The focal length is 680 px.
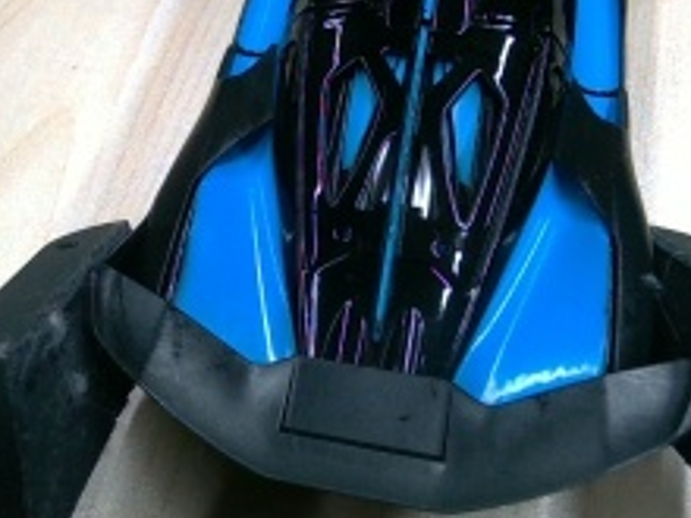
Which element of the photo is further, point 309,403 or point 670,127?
point 670,127

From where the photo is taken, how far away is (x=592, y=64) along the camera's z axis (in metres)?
0.091

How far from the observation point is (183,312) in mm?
76

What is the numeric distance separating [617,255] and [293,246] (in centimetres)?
3.7

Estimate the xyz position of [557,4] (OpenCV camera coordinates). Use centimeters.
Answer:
(2.9, -3.4, 9.1)

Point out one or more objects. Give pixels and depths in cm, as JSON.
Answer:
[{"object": "car", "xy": [422, 139], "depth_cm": 8.1}]

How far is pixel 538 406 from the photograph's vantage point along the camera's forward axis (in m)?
0.067

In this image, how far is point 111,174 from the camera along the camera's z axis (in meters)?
0.127

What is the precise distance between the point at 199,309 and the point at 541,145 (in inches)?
1.79

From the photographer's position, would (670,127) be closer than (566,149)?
No

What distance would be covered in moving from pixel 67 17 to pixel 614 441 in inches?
5.41

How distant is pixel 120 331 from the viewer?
7.3cm

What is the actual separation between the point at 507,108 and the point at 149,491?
0.074 meters

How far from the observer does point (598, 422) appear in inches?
2.61

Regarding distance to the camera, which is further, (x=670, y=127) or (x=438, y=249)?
(x=670, y=127)

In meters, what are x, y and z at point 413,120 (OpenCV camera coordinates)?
(0.008, -0.017, 0.082)

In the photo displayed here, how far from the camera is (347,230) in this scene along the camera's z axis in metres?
0.079

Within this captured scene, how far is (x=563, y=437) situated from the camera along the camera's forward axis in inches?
2.59
